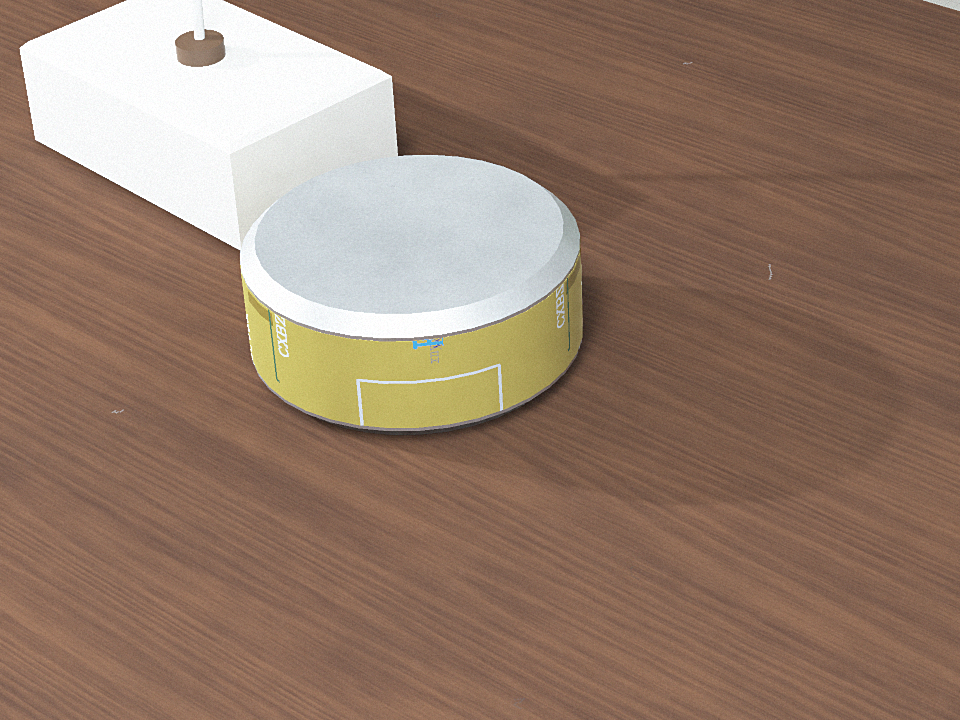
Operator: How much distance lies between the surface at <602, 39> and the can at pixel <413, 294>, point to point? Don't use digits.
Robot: twenty-one centimetres
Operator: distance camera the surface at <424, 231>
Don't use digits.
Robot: fifty-nine centimetres
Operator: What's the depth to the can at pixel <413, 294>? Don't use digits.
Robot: fifty-seven centimetres
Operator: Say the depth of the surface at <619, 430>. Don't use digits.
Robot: fifty-eight centimetres
